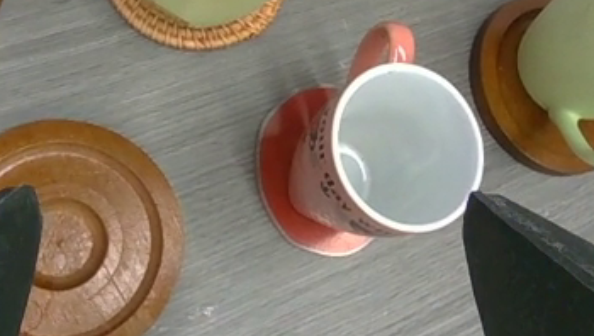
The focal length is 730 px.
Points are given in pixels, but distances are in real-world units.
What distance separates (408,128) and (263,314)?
11.3 cm

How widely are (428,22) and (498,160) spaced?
8.7cm

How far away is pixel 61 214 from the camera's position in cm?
32.5

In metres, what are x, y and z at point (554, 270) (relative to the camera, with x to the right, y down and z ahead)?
(0.036, 0.014, 0.106)

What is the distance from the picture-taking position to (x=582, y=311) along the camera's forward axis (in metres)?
0.097

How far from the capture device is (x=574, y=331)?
0.330ft

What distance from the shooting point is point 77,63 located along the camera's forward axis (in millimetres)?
346

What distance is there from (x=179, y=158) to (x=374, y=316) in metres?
0.126

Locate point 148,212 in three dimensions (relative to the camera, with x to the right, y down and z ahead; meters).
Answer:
(-0.069, 0.020, 0.337)

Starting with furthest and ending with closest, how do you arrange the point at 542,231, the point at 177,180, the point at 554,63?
the point at 554,63
the point at 177,180
the point at 542,231

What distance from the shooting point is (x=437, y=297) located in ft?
1.280

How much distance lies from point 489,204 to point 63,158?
23.7 cm

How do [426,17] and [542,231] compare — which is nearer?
[542,231]

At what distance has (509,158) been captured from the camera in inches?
16.52

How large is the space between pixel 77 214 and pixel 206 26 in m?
0.106

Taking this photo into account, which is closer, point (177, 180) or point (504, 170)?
point (177, 180)

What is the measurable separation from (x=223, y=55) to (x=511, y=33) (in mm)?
172

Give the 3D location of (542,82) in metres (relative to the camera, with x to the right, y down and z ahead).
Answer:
(0.133, -0.047, 0.402)

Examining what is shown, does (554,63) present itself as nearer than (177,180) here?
No

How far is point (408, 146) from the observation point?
1.103 feet

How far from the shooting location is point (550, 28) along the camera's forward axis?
383 mm

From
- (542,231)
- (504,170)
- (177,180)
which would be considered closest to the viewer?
(542,231)

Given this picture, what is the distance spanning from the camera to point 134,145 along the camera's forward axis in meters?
0.338
